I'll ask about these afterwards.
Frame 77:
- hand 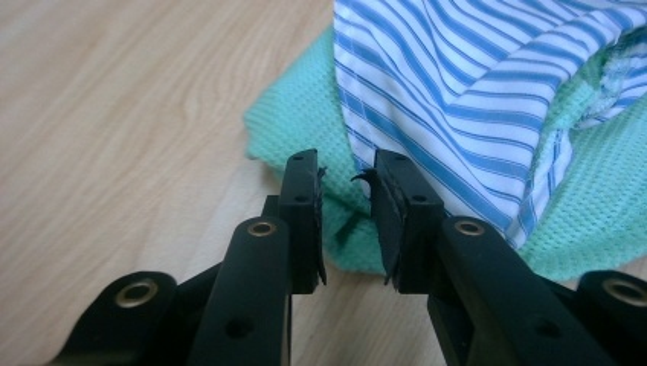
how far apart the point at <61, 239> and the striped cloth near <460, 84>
~162 mm

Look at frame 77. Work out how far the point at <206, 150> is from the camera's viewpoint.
~137 mm

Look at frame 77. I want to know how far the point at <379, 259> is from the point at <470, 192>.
~35 mm

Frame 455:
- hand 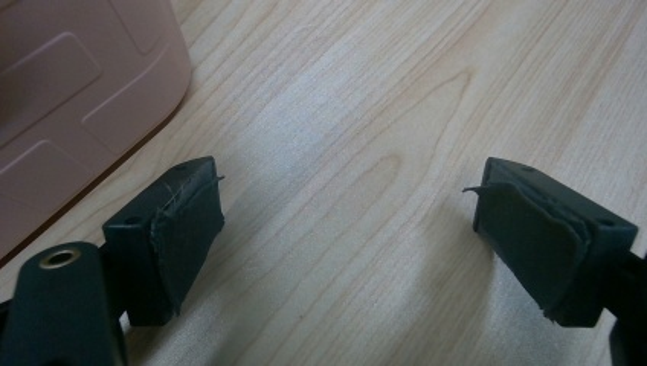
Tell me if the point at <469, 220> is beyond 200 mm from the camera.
no

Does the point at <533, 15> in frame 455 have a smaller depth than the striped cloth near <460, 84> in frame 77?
no

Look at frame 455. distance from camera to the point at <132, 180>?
~108 mm

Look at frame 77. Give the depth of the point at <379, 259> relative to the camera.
~102 mm

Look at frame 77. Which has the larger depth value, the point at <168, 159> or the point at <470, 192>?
the point at <168, 159>

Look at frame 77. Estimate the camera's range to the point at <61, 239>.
~126 mm

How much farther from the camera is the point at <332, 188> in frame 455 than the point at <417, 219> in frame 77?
32 mm

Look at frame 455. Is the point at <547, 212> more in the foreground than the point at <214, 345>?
yes

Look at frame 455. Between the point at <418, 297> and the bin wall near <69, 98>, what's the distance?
~105 mm

